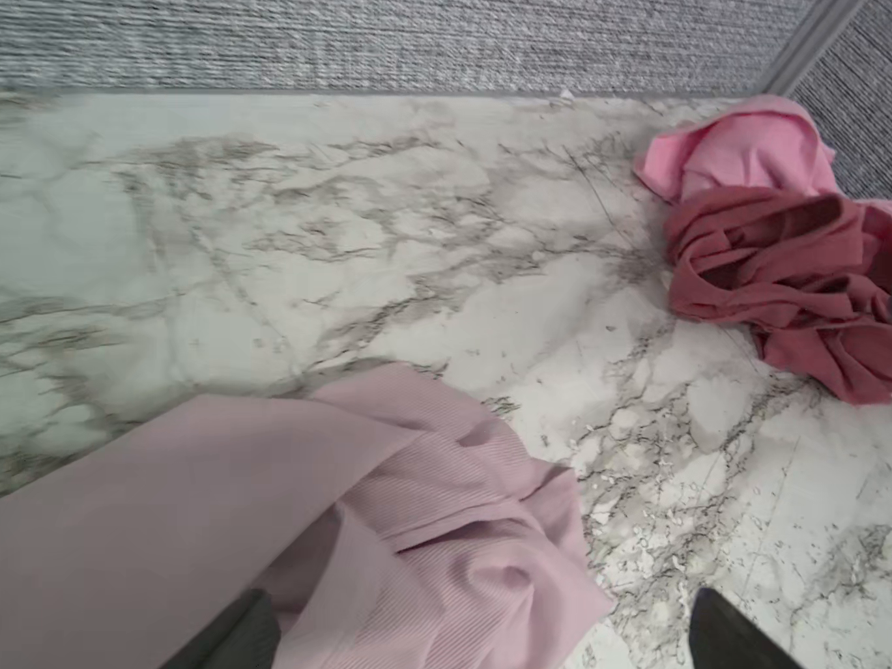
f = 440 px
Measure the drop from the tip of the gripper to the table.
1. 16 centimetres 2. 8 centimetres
1. 16 centimetres
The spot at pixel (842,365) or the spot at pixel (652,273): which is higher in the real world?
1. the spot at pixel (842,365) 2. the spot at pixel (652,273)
1. the spot at pixel (842,365)
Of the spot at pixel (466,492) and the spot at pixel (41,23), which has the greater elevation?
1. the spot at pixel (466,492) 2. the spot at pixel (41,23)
1. the spot at pixel (466,492)
